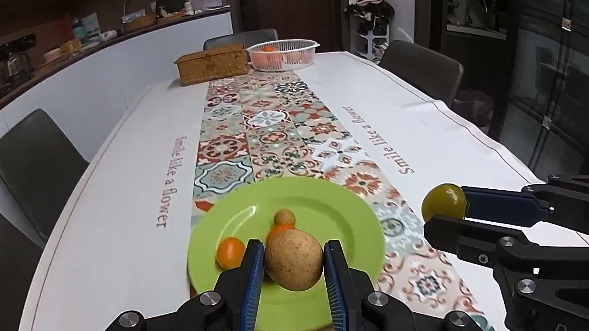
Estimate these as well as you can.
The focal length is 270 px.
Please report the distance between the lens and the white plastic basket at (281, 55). 33.3 in.
